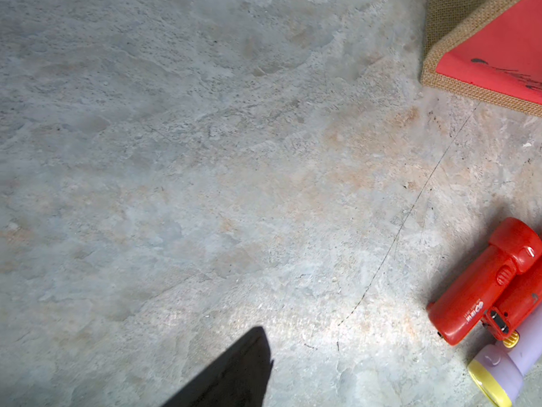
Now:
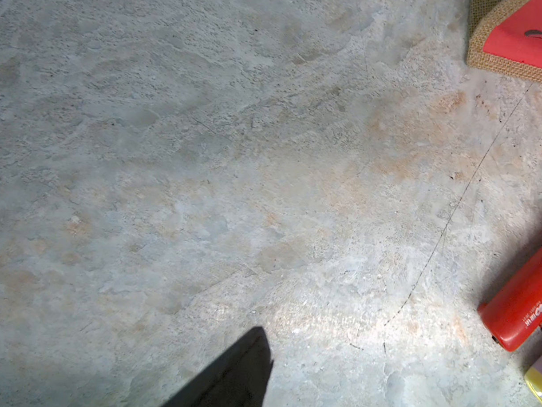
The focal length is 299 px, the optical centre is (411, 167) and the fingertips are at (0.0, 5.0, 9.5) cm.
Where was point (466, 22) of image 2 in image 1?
[421, 44]
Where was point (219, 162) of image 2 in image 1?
[174, 170]
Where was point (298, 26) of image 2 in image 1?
[258, 40]
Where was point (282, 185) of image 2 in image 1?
[239, 193]
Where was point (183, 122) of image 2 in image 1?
[137, 129]
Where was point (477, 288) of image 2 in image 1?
[426, 289]
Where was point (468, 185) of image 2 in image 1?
[420, 193]
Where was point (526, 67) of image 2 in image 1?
[474, 88]
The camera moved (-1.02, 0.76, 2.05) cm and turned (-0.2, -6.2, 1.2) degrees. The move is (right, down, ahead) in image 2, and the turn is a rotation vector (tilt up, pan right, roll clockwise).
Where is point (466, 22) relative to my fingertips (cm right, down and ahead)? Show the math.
In image 1: (421, 44)
Lens distortion: small
Corrected for the turn = (421, 44) rotated by (0.2, 6.2, -1.2) degrees = (451, 41)
Shift in y = 41 - 22 = 19 px
Pixels from centre = 41 - 167 = -126 px
Depth = (focal length * move down - pixels from centre * move ahead) / shift = (299 * 0.76 - (-126) * 2.05) / 19 = (227.24 - (-258.3)) / 19 = 485.54 / 19 = 25.6 cm
Right of the camera ~ 4.7 cm
Down from the camera ~ -11.6 cm
From the fingertips = (right, down, depth) - fingertips = (4.7, -11.6, 25.6) - (0.0, 5.0, 9.5) = (4.7, -16.6, 16.1) cm
Would the fingertips close on that exact spot? no
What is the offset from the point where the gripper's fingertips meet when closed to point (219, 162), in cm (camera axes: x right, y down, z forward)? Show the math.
In image 1: (174, 170)
Lens distortion: small, but non-square pixels can throw off triangulation
Depth ~ 21.4 cm
Right of the camera = (x - centre x) * depth / focal length = (219 - 411) * 21.4 / 299 = -13.7 cm
Down from the camera = (y - centre y) * depth / focal length = (162 - 167) * 21.4 / 299 = -0.4 cm
From the fingertips = (right, down, depth) - fingertips = (-13.7, -0.4, 21.4) - (0.0, 5.0, 9.5) = (-13.7, -5.4, 11.9) cm
Would the fingertips close on that exact spot? no
